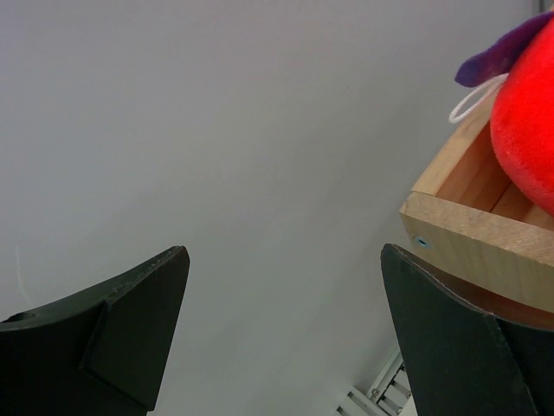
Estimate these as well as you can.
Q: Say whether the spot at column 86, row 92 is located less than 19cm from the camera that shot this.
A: no
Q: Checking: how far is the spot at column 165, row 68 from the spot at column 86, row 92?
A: That's roughly 64mm.
